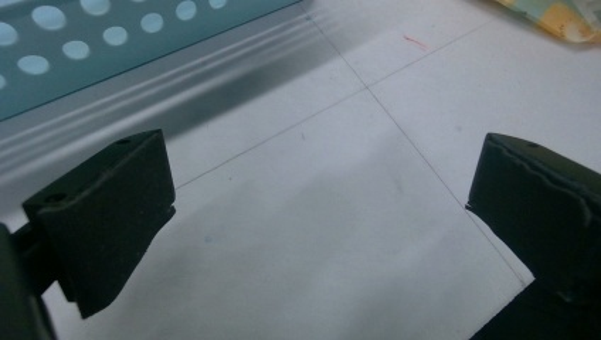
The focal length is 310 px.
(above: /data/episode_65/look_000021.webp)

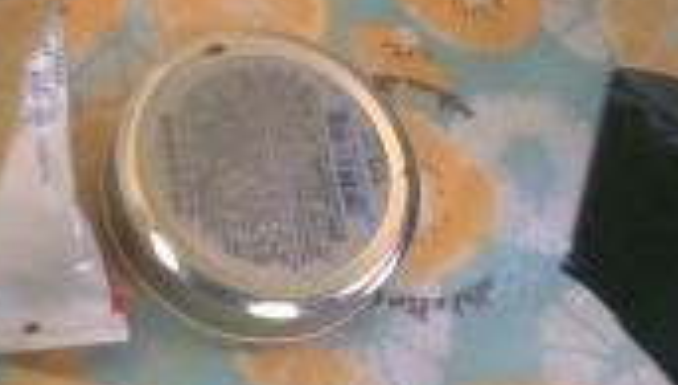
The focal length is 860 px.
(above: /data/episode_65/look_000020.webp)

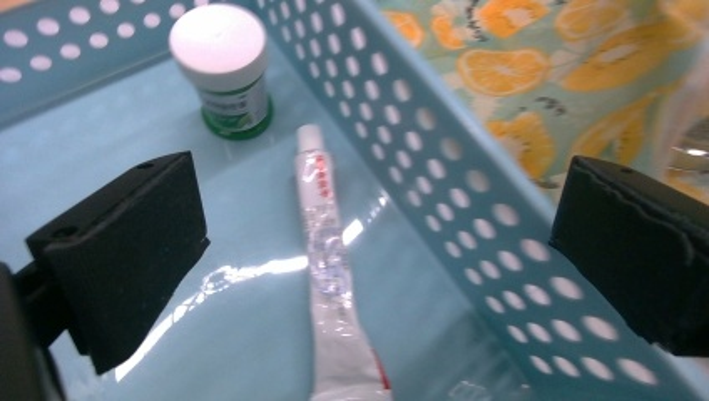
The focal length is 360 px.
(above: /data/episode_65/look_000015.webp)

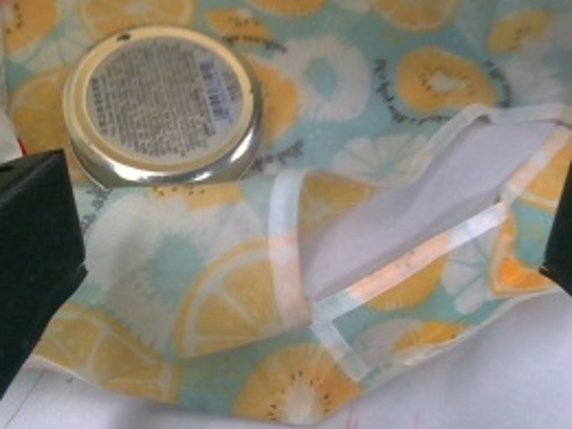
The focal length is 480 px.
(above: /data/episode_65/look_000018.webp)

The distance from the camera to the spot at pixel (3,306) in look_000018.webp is 69 millimetres.
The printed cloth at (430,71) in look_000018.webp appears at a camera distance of 221 millimetres.
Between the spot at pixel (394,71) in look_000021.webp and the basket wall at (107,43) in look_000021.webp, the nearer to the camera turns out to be the basket wall at (107,43) in look_000021.webp.
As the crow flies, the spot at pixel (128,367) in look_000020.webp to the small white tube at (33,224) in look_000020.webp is 38 millimetres.
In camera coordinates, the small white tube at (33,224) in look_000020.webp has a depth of 161 millimetres.
